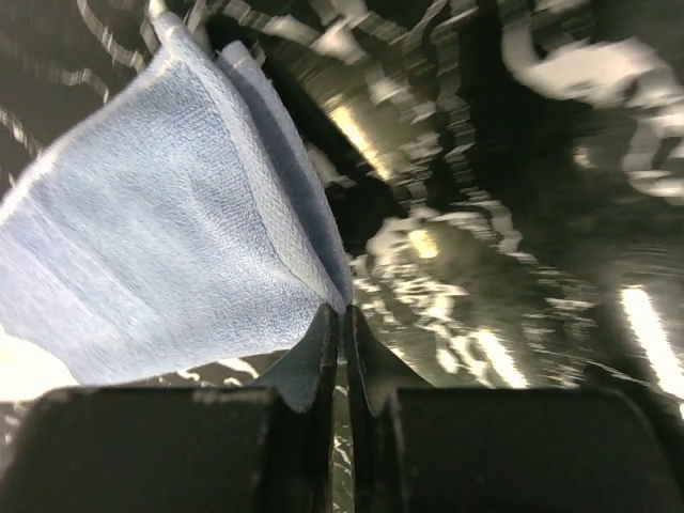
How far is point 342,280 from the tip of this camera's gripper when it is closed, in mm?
13

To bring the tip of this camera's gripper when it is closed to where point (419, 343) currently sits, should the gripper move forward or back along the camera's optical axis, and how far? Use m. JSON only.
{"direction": "forward", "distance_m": 0.041}

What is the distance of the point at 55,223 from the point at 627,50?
242 mm

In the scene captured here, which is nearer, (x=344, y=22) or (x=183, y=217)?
(x=344, y=22)

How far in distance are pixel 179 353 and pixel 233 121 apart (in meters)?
0.146

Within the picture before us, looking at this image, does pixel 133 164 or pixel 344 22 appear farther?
pixel 133 164

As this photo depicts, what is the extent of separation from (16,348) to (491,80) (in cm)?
36.0

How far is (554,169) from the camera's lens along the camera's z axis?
0.128 meters

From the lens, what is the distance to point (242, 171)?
147mm

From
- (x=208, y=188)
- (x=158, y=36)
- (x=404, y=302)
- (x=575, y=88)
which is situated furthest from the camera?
(x=404, y=302)

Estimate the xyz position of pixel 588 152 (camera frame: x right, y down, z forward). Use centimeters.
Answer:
(7.1, -3.2, 12.2)

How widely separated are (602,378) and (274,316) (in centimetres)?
13.9

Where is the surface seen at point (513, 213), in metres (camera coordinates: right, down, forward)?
(0.056, -0.016, 0.140)

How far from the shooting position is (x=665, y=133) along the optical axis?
4.46 inches

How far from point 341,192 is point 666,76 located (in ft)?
0.328

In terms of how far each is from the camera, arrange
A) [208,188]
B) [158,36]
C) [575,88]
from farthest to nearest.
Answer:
[208,188] > [158,36] > [575,88]

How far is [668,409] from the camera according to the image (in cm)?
16.8

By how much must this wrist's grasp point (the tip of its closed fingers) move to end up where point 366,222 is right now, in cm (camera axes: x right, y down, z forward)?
(0.9, -3.4, 1.1)

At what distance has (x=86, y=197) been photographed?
0.187m

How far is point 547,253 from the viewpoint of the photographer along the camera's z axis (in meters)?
0.145

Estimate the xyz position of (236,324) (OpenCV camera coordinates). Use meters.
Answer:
(-0.051, 0.030, 0.196)

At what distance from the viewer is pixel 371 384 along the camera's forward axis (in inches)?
3.21

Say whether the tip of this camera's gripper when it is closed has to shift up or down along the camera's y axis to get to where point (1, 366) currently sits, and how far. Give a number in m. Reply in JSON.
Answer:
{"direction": "down", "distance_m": 0.066}

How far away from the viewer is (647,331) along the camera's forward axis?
0.151 meters

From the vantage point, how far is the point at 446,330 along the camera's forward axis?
18.1cm

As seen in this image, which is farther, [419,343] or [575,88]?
[419,343]

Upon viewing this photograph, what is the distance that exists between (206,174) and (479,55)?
9.9 centimetres
